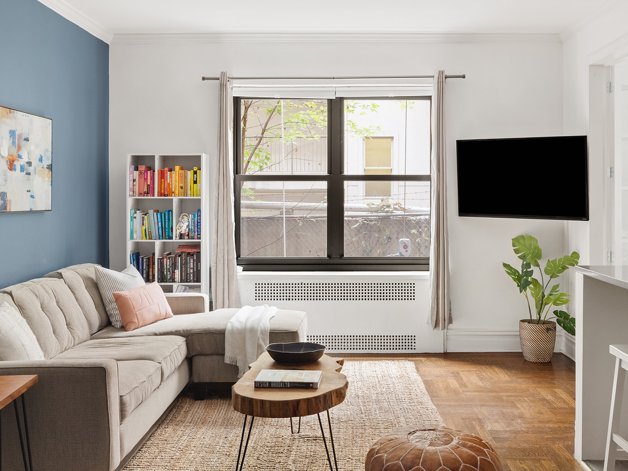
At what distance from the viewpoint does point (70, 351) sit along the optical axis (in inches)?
142

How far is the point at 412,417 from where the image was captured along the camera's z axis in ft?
12.3

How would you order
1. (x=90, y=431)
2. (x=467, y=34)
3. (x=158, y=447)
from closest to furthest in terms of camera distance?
(x=90, y=431) → (x=158, y=447) → (x=467, y=34)

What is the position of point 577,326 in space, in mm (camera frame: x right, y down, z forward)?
(1278, 443, 3006)

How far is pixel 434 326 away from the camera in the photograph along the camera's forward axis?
5.19m

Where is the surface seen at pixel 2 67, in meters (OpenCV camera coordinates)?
(-1.81, -0.98, 3.74)

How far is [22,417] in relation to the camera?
9.12 ft

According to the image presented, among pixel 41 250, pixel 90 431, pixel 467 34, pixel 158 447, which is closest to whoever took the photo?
pixel 90 431

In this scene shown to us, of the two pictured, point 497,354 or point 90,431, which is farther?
point 497,354

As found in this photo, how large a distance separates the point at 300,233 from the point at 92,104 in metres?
1.98

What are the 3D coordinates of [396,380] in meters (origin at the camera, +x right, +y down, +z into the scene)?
(0.59, 1.02, 4.48)

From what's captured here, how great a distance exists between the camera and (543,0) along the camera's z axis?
4.24 m

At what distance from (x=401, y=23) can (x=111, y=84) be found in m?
2.48

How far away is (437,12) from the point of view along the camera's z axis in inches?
178

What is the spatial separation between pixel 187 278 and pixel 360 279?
1396 mm

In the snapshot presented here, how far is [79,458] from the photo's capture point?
2.79 meters

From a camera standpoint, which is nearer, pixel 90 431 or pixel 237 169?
pixel 90 431

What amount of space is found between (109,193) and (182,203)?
2.14 ft

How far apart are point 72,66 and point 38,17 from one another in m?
0.54

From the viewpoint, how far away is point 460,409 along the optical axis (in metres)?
3.91

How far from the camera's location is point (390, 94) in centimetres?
528

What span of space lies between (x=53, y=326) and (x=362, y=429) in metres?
1.81

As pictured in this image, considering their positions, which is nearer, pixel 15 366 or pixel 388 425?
pixel 15 366
